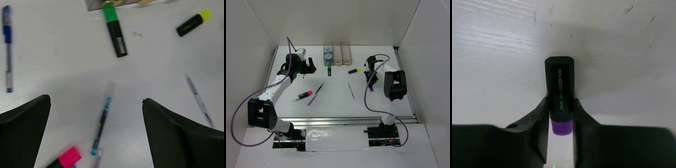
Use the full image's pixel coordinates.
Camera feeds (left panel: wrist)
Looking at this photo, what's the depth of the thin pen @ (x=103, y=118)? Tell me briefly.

Looks like 32.5 cm.

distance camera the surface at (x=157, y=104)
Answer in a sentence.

Its depth is about 12.4 cm.

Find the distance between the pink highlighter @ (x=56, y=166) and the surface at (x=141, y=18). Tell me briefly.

Estimated: 33.7 cm.

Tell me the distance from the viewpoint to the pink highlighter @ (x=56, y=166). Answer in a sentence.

The camera is 28.1 cm from the pink highlighter @ (x=56, y=166).

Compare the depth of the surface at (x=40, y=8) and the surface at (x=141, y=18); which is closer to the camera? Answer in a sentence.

The surface at (x=40, y=8) sits closer.

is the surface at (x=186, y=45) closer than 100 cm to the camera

yes

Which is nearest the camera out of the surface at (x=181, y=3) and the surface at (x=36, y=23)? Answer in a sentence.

The surface at (x=36, y=23) is in front.

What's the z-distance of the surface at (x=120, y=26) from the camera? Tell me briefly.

Close to 34.2 cm.

